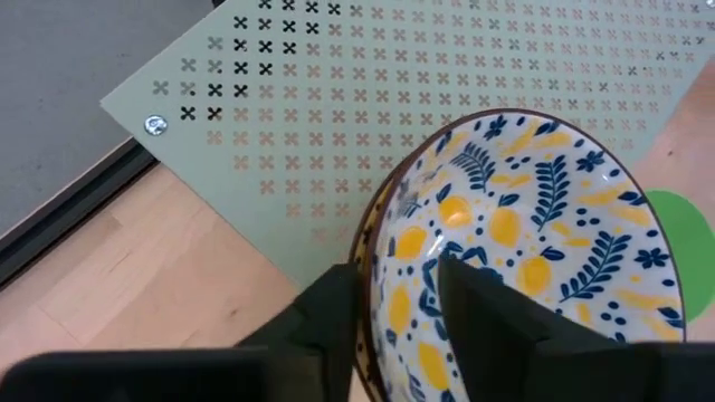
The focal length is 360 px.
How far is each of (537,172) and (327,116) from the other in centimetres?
9.6

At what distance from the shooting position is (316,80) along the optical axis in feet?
0.571

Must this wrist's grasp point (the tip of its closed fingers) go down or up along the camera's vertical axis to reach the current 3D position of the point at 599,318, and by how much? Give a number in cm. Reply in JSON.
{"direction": "down", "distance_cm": 2.6}

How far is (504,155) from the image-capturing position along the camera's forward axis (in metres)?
0.143

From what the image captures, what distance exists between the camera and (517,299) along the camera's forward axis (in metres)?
0.075

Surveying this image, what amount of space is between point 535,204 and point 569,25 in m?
0.129

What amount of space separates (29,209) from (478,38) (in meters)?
0.316

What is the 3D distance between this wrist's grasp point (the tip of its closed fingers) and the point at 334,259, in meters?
0.058

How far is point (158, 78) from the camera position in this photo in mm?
156

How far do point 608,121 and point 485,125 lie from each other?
0.128 meters

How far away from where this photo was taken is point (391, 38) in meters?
0.186

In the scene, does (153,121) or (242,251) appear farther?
(242,251)

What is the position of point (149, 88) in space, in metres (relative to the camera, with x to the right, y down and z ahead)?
(-0.091, -0.050, 0.155)

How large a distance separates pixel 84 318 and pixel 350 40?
267 millimetres

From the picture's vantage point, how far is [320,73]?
17.5 centimetres

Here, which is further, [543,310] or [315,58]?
[315,58]

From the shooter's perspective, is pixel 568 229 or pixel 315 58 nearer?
pixel 568 229

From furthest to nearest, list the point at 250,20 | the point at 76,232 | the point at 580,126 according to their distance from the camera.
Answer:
the point at 76,232, the point at 580,126, the point at 250,20

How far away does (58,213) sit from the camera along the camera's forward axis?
24.8 centimetres

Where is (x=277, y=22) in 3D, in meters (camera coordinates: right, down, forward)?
(-0.040, -0.087, 0.173)

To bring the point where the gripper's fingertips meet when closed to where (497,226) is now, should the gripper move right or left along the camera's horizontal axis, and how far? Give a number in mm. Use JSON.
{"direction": "right", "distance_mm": 50}

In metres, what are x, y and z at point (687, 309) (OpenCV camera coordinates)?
(0.295, 0.095, 0.323)

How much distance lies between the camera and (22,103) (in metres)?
0.266

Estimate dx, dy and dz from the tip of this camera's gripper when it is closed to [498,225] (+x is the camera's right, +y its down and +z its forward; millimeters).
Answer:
(51, -10, 49)

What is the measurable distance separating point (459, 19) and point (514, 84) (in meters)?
0.046

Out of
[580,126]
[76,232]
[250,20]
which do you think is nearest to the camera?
[250,20]

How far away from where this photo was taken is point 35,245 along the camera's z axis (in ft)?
0.802
